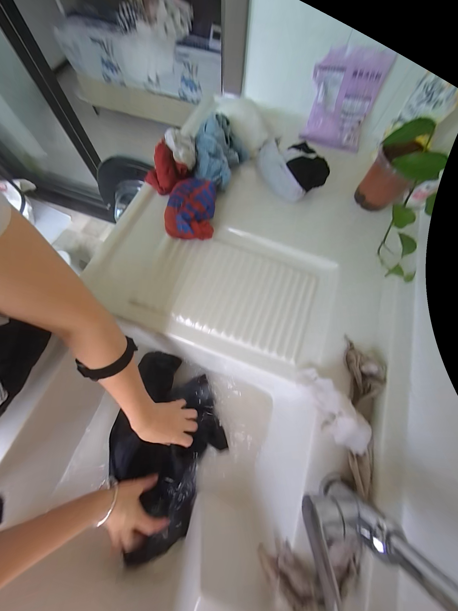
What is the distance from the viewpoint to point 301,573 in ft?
0.871

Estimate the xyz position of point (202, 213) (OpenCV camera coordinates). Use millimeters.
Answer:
(-50, -177, 401)

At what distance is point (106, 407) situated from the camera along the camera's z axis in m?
0.474

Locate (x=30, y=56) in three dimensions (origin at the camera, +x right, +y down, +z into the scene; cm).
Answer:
(-76.7, -96.2, 80.4)

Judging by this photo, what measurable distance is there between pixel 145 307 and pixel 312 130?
672 mm

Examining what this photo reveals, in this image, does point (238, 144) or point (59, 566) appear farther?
point (238, 144)

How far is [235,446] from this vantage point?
445mm

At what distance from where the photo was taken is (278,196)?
0.528 meters

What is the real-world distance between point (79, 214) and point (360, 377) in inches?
82.16

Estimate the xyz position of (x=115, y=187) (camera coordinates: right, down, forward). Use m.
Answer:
(-0.558, -0.581, 1.023)

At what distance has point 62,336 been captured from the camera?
0.782 ft

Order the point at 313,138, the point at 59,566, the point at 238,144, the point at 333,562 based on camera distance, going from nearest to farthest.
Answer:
the point at 333,562
the point at 59,566
the point at 238,144
the point at 313,138

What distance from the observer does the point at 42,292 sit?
0.173m

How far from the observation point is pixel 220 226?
18.39 inches

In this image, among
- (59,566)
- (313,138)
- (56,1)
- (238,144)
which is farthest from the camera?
(56,1)

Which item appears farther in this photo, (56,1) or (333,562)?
(56,1)

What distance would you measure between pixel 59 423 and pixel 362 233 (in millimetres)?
832

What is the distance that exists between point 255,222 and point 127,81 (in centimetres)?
249.8

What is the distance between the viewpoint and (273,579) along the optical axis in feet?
0.880

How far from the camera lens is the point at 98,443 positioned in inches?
17.41

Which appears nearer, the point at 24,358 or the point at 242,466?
the point at 24,358

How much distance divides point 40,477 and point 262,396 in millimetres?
441
